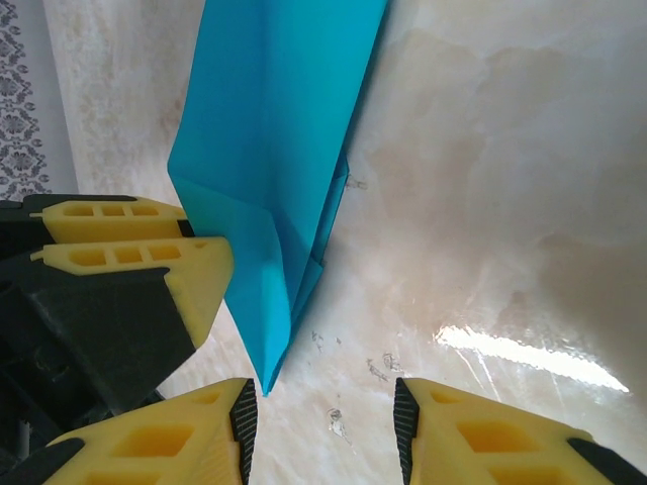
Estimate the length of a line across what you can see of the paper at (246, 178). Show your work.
Actual span ≈ 6.6 cm
Edge pixels: (170, 161), (338, 200)
Span in pixels = √((338 - 170)² + (200 - 161)²) = 172 px
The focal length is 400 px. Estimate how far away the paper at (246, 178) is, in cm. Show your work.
Depth = focal length · actual span / span in pixels = 400 · 6.6 / 172 = 15.3 cm
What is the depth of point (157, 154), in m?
0.324
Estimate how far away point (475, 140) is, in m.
0.112
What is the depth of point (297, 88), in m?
0.156
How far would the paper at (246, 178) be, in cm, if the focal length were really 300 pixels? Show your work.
Depth = focal length · actual span / span in pixels = 300 · 6.6 / 172 = 11.5 cm
